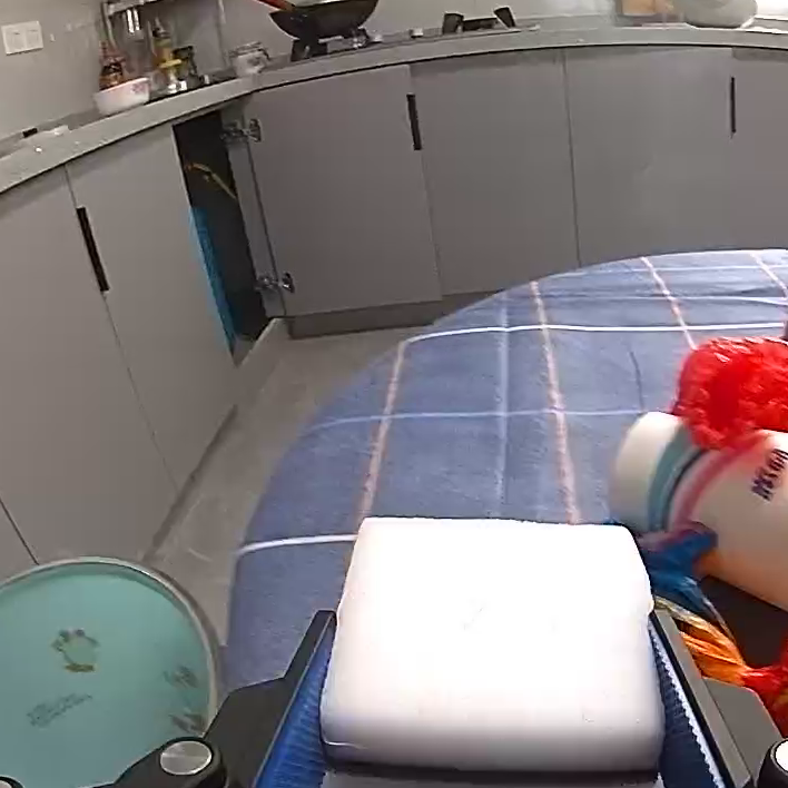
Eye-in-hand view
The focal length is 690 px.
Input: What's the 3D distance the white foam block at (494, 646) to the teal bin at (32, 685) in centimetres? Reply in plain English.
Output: About 35.4 cm apart.
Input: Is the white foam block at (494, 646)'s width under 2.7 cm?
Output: No.
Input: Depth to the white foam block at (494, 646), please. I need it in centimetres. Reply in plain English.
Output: Roughly 10.9 cm from the viewpoint.
